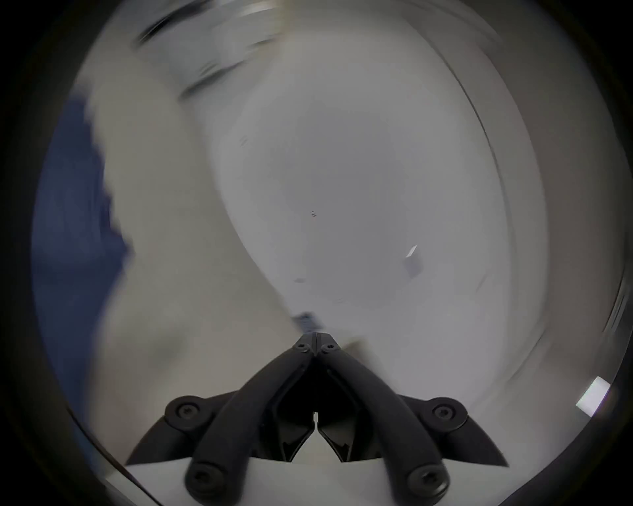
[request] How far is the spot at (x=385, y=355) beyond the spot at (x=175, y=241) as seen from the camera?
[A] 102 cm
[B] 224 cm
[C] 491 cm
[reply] A
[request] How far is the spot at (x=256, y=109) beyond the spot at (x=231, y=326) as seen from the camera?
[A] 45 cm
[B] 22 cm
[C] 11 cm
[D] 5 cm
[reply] A
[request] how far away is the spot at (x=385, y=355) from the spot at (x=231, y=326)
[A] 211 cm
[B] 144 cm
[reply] B
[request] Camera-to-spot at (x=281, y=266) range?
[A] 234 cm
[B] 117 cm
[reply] B
